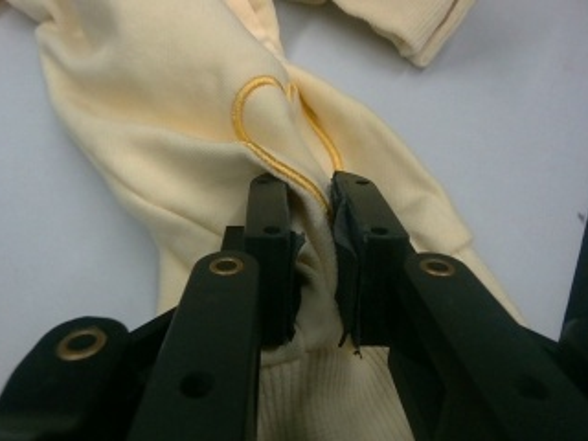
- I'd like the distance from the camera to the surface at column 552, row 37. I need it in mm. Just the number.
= 178
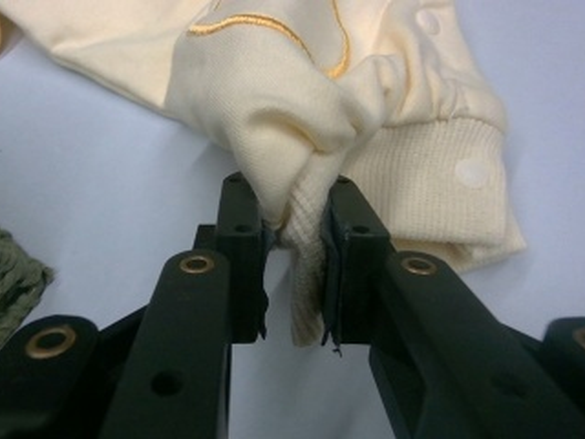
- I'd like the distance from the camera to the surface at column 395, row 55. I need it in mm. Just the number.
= 138
